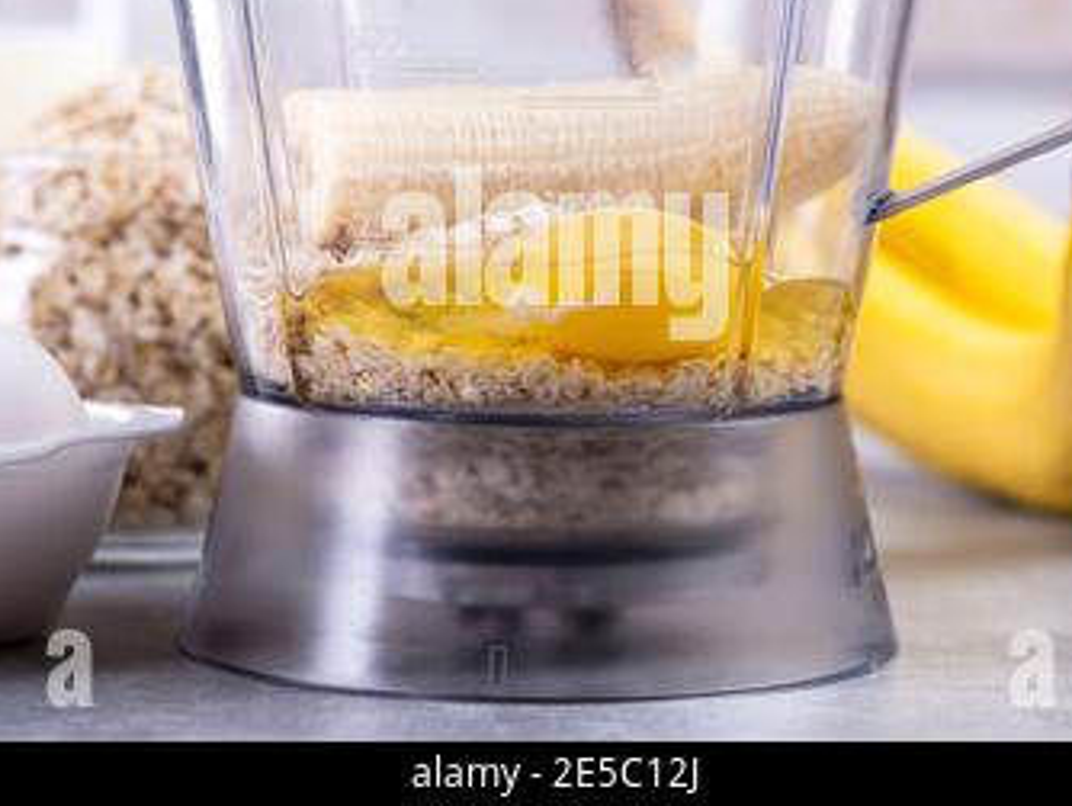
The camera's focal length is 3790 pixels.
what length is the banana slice 0.104 m
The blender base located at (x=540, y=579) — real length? 0.117 m
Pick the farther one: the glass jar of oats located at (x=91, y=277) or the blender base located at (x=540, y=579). the glass jar of oats
